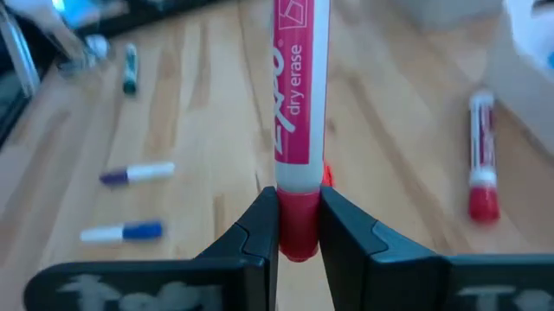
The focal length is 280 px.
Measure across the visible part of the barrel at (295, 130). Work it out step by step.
Real size ≈ 1.6 cm
Opposite edges: (275, 130), (324, 131)
Size in the image = √((324 - 275)² + (131 - 130)²) = 49 px
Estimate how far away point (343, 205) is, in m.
0.087
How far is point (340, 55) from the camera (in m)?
0.349
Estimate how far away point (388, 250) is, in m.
0.062
